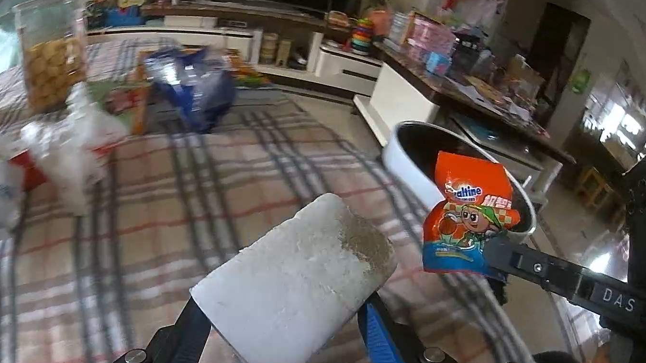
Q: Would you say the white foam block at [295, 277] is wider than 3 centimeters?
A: Yes.
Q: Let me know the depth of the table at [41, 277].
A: Around 12.9 centimeters.
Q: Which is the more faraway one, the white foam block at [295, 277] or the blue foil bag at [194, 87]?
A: The blue foil bag sits farther back.
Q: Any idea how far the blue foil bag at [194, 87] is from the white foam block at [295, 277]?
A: Best guess: 18.8 centimeters.
